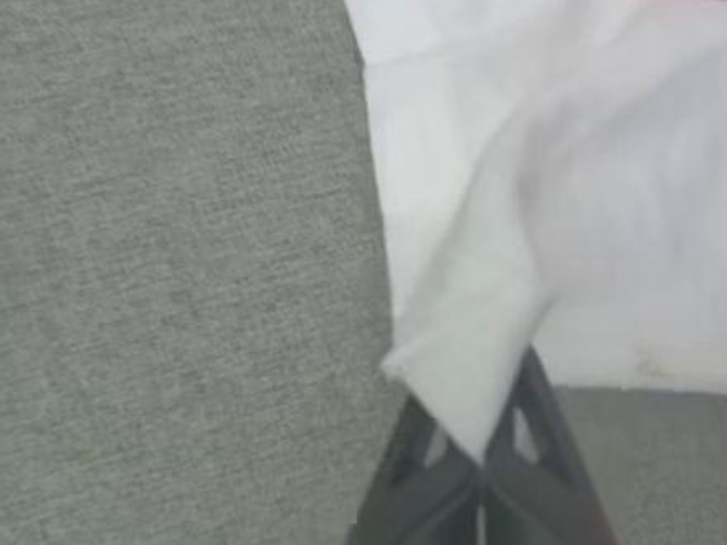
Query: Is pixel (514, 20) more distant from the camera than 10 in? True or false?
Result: false
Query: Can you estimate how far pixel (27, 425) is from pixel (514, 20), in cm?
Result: Roughly 12.7 cm.
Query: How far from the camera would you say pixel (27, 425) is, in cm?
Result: It's 16.7 cm away.
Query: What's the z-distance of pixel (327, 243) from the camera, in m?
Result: It's about 0.173 m away.
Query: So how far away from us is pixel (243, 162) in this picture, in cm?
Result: Close to 17.6 cm.
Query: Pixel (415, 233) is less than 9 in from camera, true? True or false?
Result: true
